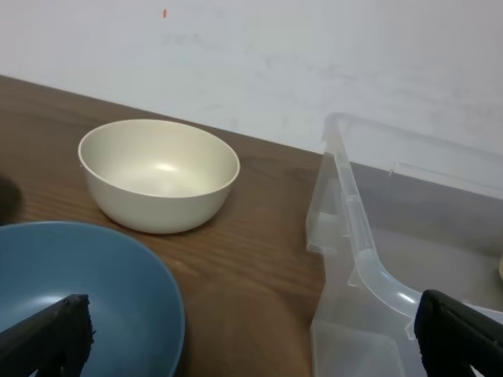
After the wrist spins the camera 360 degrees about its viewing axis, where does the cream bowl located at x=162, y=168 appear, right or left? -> left
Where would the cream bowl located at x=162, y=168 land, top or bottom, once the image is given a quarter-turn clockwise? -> top
